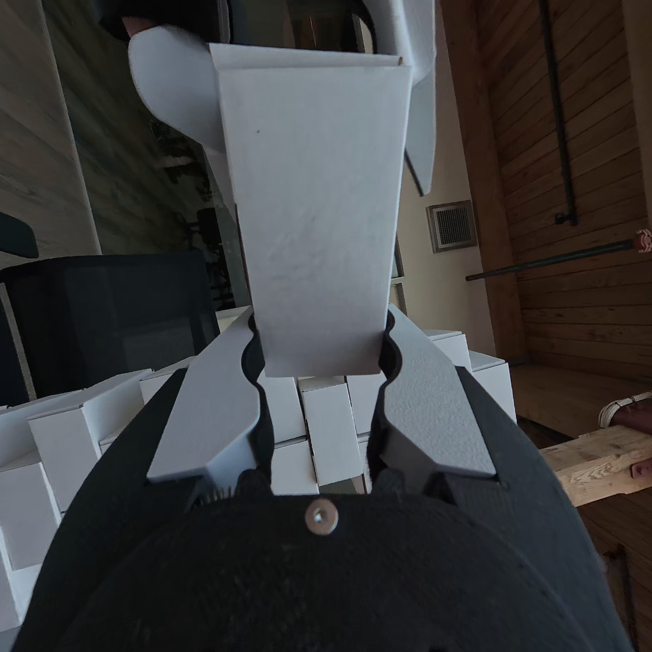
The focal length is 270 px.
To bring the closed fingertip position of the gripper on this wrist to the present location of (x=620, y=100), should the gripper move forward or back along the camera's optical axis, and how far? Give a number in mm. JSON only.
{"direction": "forward", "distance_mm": 1433}

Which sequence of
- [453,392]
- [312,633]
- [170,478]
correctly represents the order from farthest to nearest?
[453,392]
[170,478]
[312,633]

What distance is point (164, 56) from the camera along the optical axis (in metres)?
0.095

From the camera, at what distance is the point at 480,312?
2.532 meters

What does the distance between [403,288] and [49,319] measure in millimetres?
2248

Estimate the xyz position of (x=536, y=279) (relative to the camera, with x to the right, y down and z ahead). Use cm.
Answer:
(179.3, -39.5, 232.8)

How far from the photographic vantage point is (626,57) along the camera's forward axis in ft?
5.009

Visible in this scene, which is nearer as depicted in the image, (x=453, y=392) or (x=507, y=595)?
(x=507, y=595)

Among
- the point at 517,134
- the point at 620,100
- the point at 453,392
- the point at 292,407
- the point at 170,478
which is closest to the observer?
the point at 170,478

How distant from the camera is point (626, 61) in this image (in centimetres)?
153.0

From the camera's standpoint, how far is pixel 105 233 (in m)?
2.268

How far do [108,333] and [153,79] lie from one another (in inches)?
38.83

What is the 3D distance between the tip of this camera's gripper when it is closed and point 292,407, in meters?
0.194

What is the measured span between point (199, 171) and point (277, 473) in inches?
212.22

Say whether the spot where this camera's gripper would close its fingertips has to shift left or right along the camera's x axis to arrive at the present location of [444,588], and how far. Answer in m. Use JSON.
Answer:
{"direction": "right", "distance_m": 0.020}

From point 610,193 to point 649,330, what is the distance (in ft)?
2.898

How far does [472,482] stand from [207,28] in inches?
6.77

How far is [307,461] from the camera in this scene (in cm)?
30.9

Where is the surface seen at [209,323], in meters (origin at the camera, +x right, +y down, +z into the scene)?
(-0.420, -0.010, 0.988)

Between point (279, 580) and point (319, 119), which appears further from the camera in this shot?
point (319, 119)

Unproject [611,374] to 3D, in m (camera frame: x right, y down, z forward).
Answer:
(1.991, 0.340, 1.906)

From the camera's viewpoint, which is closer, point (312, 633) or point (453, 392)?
point (312, 633)

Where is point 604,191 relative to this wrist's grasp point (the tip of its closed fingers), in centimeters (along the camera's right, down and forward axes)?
(177.8, -84.5, 159.1)

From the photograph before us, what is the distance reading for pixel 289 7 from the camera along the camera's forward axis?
2.272 m

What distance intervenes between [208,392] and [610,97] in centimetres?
269.1

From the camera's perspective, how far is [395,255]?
248.7cm

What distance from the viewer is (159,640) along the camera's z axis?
3.8 centimetres
